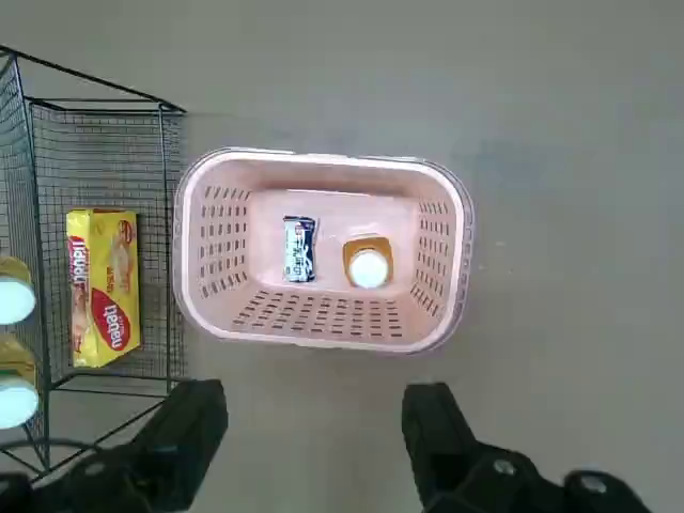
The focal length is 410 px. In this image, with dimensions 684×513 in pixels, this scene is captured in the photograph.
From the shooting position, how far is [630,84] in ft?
1.770

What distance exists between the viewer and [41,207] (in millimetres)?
598

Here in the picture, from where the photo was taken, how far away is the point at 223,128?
575mm

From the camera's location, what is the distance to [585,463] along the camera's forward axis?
1.997 ft

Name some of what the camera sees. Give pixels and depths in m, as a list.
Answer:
- yellow box (102, 283): 0.530 m

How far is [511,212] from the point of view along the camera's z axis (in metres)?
0.569

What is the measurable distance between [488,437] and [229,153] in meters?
0.535

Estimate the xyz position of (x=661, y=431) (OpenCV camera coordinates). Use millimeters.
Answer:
(460, 248, 598)

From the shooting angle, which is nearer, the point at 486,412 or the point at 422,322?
the point at 422,322

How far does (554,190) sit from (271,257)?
40.1 cm

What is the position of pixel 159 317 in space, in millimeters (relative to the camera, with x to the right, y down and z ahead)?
(-276, 85, 613)

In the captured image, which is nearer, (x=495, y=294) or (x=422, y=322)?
(x=422, y=322)

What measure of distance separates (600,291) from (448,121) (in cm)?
31.9

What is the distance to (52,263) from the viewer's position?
0.608 m

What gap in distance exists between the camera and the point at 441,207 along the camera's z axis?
1.475ft

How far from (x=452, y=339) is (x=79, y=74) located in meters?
0.547

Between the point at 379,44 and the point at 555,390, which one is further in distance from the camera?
the point at 555,390

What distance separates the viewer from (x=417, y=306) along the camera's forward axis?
517 millimetres
